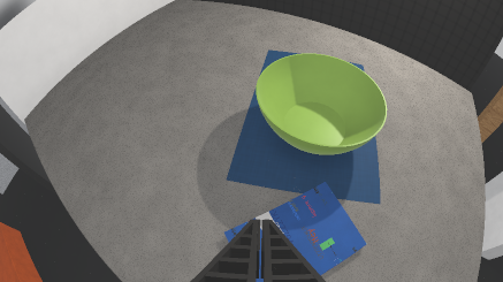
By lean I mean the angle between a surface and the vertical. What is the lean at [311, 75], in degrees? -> 29
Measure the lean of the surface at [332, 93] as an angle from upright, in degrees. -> 36
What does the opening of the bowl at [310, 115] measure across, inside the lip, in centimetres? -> 21.5
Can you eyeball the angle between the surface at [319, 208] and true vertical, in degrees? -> 90
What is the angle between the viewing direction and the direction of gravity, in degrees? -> 35
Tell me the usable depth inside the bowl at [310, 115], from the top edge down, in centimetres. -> 8.8
